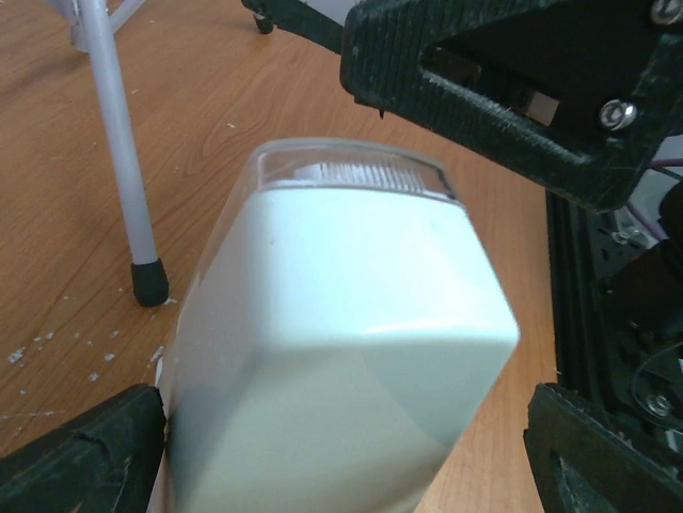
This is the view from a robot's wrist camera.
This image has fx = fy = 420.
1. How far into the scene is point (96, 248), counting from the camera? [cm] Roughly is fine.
26 centimetres
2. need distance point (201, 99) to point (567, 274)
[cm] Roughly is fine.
37 centimetres
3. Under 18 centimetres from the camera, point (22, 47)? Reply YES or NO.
NO
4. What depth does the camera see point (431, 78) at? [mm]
83 millimetres
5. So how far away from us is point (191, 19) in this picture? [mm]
465 millimetres
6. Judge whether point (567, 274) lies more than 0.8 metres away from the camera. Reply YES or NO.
NO
